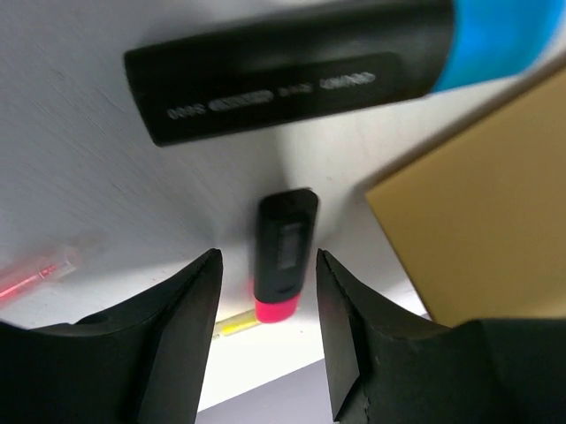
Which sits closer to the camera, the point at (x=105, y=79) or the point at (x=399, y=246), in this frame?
The point at (x=105, y=79), it seems.
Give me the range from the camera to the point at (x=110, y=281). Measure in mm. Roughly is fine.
144 millimetres.
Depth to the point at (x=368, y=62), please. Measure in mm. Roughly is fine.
It's roughly 78 millimetres from the lens.
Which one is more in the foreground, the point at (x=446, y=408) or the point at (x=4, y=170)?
The point at (x=446, y=408) is closest.
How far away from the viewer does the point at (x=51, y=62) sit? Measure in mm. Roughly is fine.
Close to 69 millimetres.
